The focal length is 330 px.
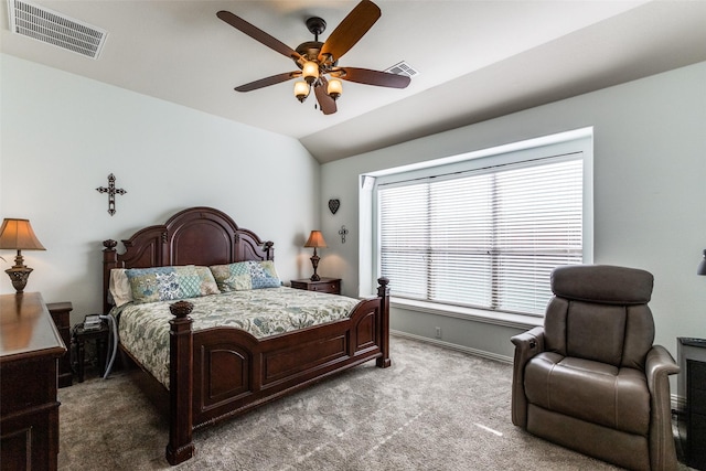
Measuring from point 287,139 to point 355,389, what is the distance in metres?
3.87

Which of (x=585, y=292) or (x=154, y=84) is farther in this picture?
(x=154, y=84)

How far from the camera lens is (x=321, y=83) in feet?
8.18

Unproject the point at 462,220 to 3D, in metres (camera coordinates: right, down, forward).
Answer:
(1.44, -0.20, 4.28)

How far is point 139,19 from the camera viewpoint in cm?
247

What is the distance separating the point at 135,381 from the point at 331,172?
3880 mm

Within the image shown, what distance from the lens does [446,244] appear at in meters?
4.46

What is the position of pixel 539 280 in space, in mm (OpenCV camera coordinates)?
(2071, 501, 3619)

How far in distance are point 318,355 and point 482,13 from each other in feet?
9.70

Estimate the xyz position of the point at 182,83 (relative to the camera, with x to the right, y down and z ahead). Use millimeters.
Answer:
(-1809, -1615, 3467)

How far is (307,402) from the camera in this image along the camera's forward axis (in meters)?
2.69

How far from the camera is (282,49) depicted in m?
2.18

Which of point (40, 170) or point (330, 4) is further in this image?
point (40, 170)

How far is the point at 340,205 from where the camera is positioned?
5387mm

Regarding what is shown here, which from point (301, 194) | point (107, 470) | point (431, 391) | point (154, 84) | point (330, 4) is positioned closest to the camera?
point (107, 470)

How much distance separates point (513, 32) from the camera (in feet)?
8.34

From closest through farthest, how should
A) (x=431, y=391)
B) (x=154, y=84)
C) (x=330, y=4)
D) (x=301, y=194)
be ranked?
(x=330, y=4)
(x=431, y=391)
(x=154, y=84)
(x=301, y=194)

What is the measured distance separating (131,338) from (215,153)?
8.40 ft

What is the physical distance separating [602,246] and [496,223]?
1182mm

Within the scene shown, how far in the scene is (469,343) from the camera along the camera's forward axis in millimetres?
3861

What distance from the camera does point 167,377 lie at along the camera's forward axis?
212 cm

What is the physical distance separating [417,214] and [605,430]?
10.6ft

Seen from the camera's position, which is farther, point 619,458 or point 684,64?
point 684,64
